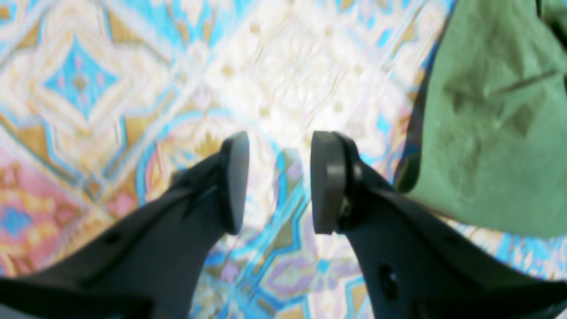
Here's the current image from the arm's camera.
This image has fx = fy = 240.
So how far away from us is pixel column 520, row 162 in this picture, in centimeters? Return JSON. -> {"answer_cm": 20.5}
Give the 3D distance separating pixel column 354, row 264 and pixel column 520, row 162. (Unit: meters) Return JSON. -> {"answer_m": 0.174}
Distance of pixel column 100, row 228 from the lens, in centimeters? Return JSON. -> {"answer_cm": 12.5}
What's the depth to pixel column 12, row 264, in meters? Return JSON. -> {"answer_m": 0.115}
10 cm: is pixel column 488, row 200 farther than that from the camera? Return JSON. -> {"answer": true}
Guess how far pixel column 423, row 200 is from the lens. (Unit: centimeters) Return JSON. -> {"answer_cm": 17.5}
